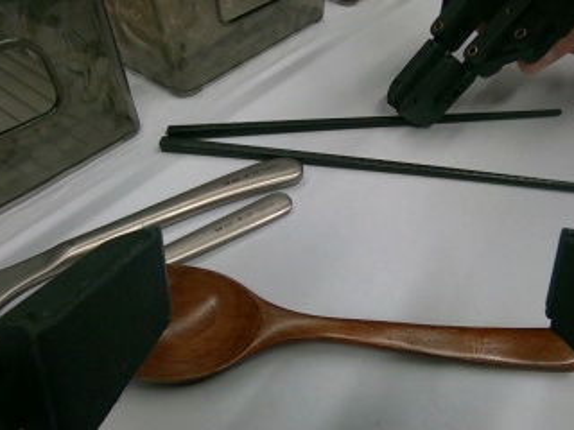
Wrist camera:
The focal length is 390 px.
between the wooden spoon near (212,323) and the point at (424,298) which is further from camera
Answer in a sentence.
In terms of distance to the camera, between the wooden spoon near (212,323) and the point at (424,298) the larger belongs to the point at (424,298).
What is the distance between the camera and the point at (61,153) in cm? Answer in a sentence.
From the viewpoint of this photo, the point at (61,153) is 18.6 cm away.
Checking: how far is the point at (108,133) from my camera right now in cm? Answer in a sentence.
The distance from the camera to the point at (108,133) is 19.8 cm.
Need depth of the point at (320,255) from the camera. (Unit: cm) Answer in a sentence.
Judging by eye, the point at (320,255) is 16.8 cm from the camera.
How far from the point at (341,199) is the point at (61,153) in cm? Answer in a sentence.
The Euclidean distance from the point at (61,153) to the point at (341,199) measures 13.0 cm.
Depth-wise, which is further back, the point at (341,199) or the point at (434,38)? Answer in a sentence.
Comparing how far the point at (341,199) and the point at (434,38) are from the camera, the farther is the point at (434,38).
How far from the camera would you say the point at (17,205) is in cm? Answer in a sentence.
From the viewpoint of this photo, the point at (17,205) is 18.2 cm away.
